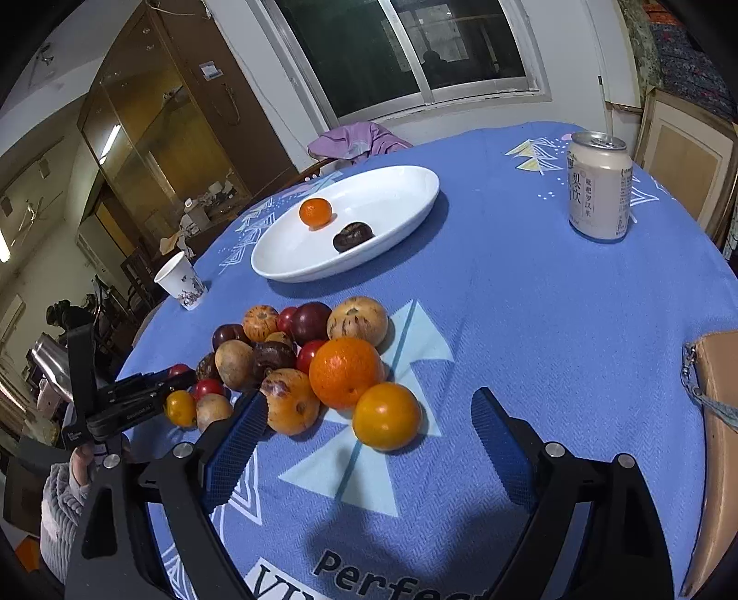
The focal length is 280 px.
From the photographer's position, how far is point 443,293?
0.742 feet

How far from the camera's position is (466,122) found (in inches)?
40.58

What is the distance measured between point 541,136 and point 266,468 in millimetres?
591

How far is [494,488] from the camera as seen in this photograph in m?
0.12

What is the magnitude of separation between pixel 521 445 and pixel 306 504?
0.14 meters

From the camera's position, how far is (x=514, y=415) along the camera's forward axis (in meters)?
0.14

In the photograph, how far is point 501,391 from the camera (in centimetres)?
15.3

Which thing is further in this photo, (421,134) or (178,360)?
(421,134)

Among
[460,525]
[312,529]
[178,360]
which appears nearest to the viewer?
[460,525]

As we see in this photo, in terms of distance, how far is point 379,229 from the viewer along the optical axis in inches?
12.75

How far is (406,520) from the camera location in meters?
0.12

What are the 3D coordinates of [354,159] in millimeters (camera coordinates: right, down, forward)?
(-66, -639, 1042)

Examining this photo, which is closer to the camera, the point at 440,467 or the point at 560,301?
the point at 440,467

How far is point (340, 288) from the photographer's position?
0.925 feet

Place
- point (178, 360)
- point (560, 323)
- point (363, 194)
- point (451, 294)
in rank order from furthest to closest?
point (363, 194) > point (178, 360) > point (451, 294) > point (560, 323)

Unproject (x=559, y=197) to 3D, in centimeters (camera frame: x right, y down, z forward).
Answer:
(21.6, -13.4, 25.2)

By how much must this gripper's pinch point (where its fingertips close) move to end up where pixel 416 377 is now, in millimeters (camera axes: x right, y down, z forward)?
(29, 5, 54)

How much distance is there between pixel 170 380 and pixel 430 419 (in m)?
0.26

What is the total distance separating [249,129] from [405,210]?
50.00 inches

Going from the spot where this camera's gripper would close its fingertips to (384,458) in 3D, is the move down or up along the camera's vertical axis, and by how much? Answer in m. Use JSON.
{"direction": "down", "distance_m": 0.048}

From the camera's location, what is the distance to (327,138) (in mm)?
1042

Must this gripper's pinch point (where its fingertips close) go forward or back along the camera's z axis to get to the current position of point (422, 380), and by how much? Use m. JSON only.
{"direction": "forward", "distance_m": 0.050}

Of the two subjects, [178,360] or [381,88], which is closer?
[178,360]

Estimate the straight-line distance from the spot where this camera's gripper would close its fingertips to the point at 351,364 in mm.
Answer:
34

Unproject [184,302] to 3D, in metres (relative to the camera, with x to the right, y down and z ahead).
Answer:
(-0.315, -0.022, 0.406)

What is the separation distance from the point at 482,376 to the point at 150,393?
0.934 ft

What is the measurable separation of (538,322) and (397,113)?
1.45 meters
